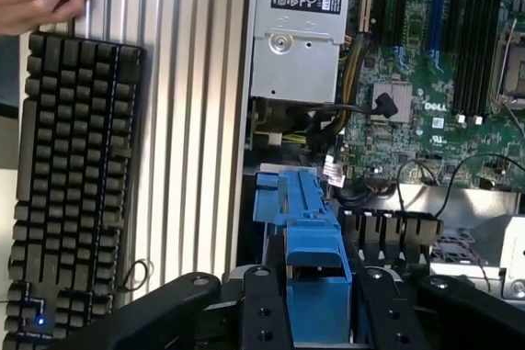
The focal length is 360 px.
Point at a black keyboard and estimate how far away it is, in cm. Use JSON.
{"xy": [81, 87], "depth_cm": 39.6}
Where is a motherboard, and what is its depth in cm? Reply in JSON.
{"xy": [471, 16], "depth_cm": 40.6}
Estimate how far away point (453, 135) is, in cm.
42.6
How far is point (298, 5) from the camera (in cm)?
26.0
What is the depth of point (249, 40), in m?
0.259
